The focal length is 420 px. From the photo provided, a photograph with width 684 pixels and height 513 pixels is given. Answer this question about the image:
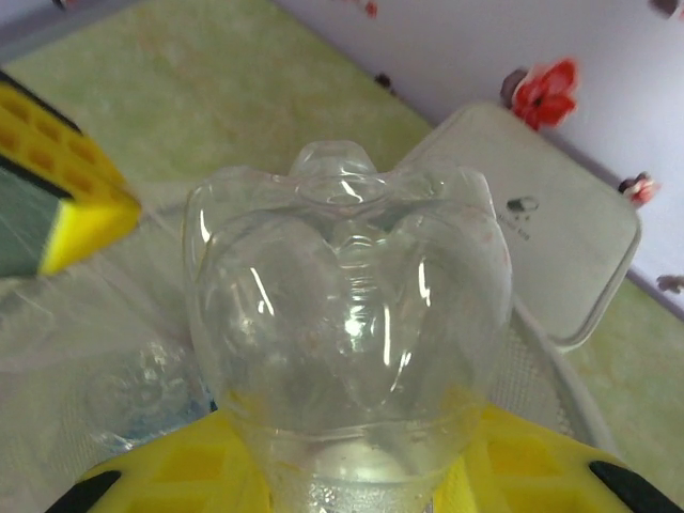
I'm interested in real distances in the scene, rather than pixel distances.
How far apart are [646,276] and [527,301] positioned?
26.6 centimetres

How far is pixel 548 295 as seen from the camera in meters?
0.413

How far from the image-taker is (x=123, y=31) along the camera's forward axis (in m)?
0.580

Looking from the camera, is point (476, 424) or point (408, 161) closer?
point (476, 424)

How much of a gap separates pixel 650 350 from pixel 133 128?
2.307 ft

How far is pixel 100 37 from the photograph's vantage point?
1.867 ft

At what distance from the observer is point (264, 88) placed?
0.580 meters

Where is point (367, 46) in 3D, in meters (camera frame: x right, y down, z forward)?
(0.033, -0.311, 0.611)

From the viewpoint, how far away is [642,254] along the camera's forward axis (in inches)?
21.13

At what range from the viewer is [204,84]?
1.853 feet

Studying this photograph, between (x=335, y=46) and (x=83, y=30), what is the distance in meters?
0.354

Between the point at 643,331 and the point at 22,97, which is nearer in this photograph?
the point at 22,97

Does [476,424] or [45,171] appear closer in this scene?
[476,424]

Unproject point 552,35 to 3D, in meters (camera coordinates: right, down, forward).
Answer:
(0.222, -0.237, 0.441)

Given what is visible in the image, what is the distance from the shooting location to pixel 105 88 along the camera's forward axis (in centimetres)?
53.7

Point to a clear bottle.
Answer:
(347, 310)

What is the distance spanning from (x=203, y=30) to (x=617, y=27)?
0.526m

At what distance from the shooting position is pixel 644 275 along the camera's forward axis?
0.551m
